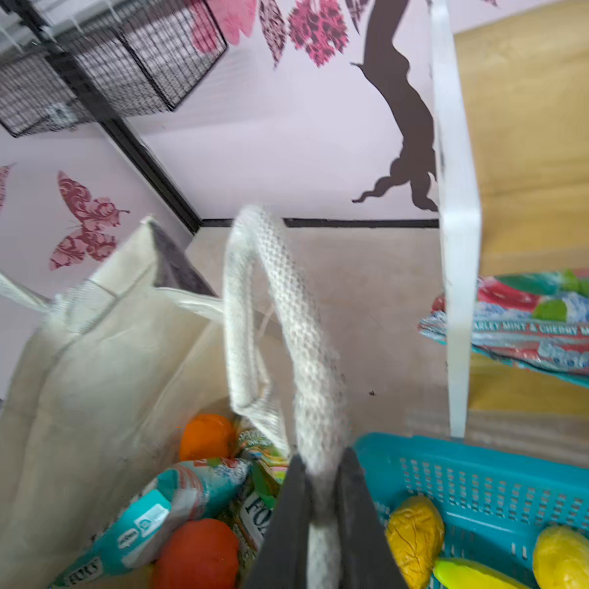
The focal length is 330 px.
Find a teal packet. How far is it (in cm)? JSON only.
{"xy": [191, 492], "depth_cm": 29.6}
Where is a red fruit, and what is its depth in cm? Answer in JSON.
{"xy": [197, 563], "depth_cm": 27.0}
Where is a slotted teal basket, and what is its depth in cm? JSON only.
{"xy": [501, 495], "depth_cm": 29.4}
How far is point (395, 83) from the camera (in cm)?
47.4
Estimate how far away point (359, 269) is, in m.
0.582
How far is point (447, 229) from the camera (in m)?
0.112
